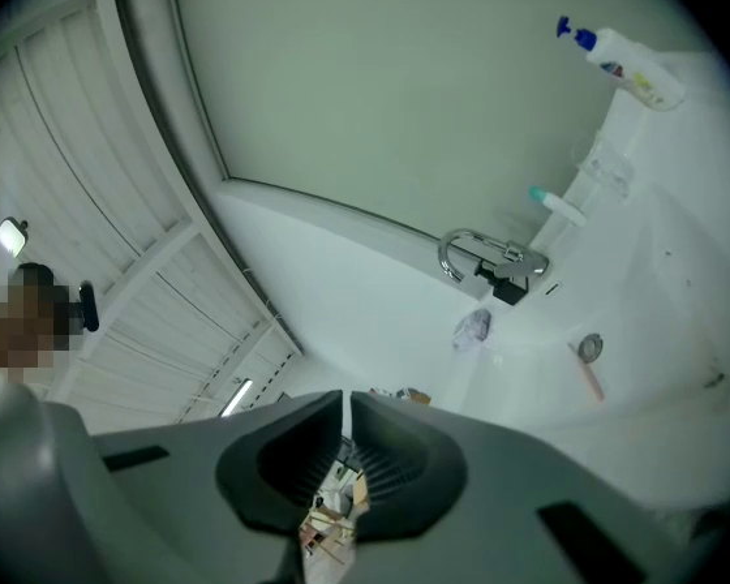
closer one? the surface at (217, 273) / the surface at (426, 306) the surface at (426, 306)
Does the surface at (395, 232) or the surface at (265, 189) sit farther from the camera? the surface at (265, 189)
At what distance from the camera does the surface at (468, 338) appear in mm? 628 millimetres
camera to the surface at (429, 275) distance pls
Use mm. 714 millimetres
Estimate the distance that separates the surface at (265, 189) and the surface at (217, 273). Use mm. 1314 millimetres
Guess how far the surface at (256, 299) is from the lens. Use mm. 2255 millimetres
